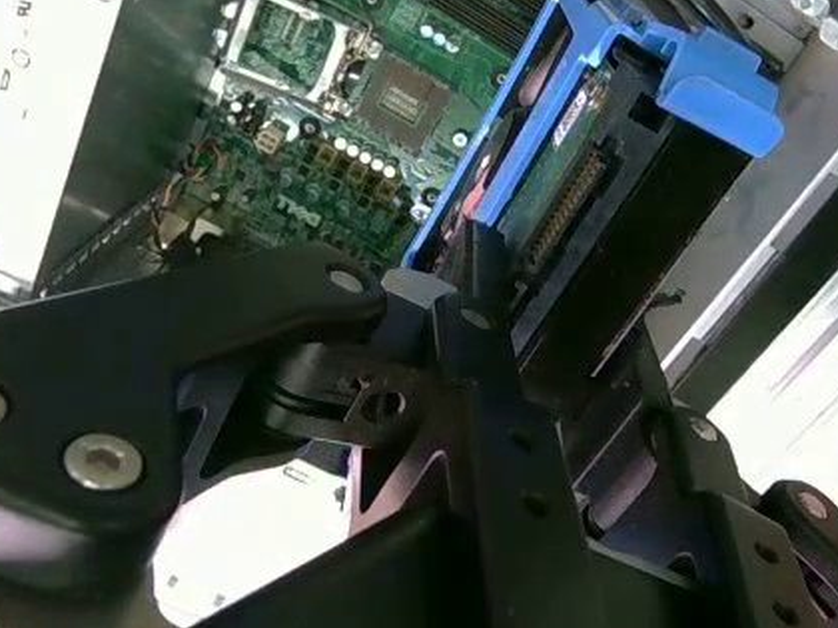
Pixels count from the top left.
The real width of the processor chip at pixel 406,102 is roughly 4 centimetres.
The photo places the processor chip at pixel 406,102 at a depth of 41 centimetres.
